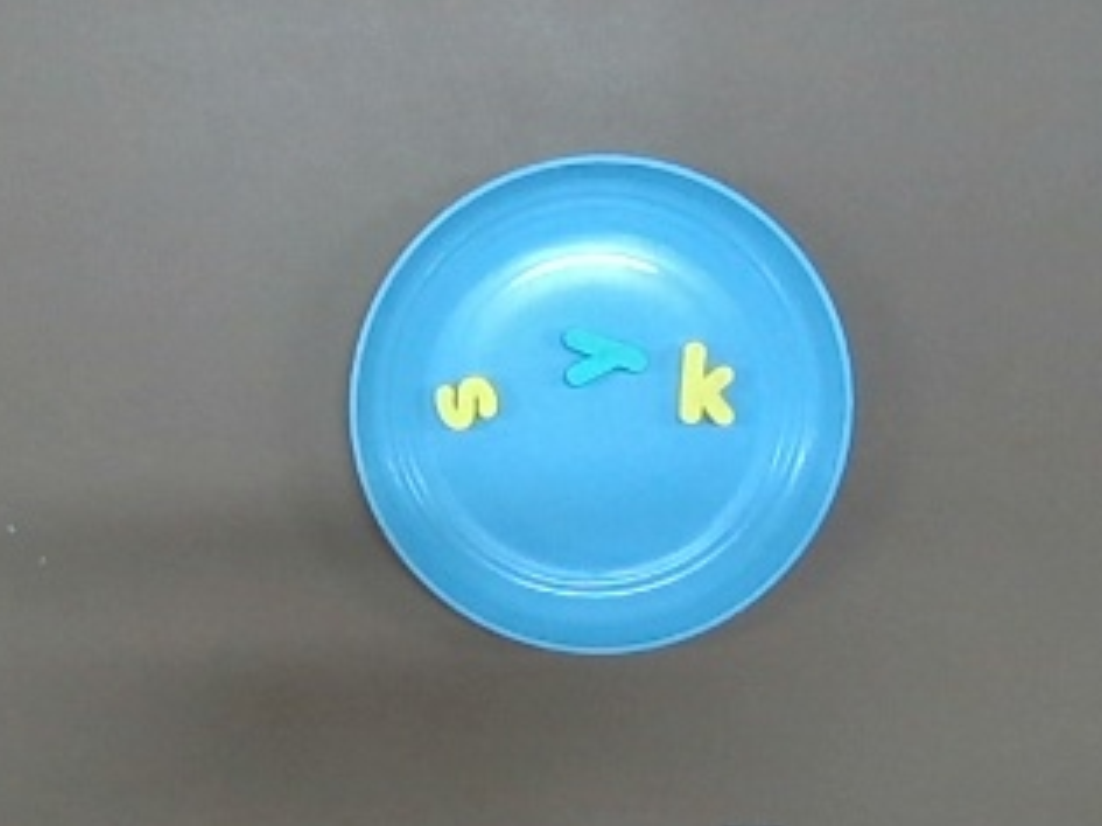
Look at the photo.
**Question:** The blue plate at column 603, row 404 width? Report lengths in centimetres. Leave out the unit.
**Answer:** 19.7

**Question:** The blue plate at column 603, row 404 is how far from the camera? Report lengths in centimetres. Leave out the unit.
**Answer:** 55.0

